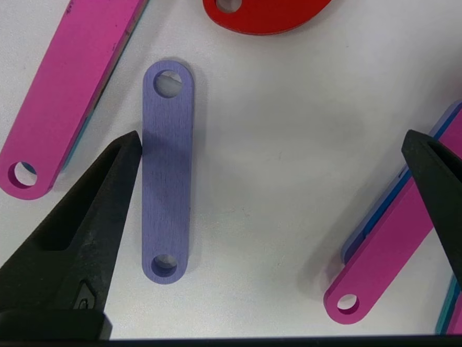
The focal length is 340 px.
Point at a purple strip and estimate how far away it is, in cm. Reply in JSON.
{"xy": [167, 171], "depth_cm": 12.7}
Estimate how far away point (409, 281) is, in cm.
15.5
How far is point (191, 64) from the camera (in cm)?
12.8
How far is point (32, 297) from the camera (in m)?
0.06
